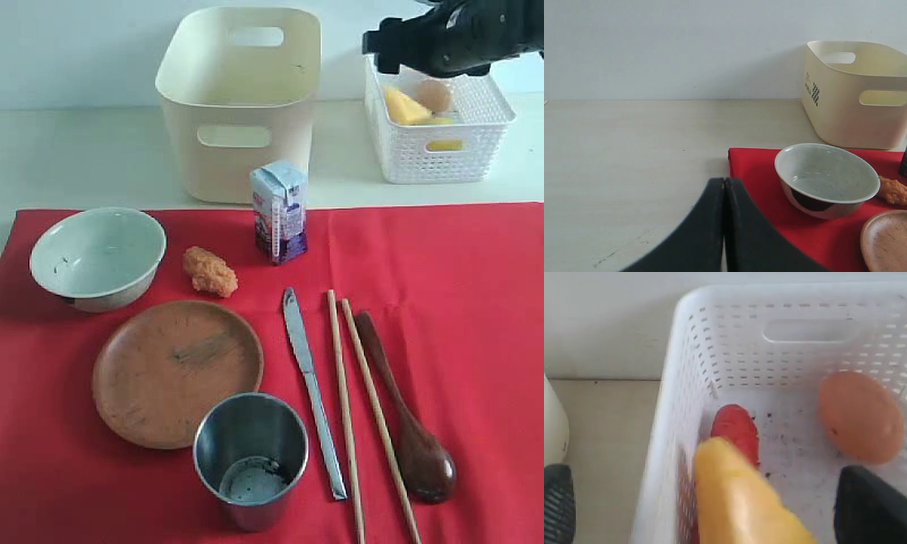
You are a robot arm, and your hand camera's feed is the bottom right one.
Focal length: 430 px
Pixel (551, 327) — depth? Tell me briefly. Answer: Depth: 27 centimeters.
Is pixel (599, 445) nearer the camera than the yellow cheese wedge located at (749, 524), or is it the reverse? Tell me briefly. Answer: the yellow cheese wedge located at (749, 524)
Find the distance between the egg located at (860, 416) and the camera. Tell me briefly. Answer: Maybe 24 centimeters.
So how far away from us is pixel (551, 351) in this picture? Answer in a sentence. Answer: That's 29 centimeters.
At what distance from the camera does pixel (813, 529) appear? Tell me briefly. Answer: Around 24 centimeters.
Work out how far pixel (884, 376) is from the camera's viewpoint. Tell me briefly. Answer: Roughly 27 centimeters.
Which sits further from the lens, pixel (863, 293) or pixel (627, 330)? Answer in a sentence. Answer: I'd go with pixel (627, 330).
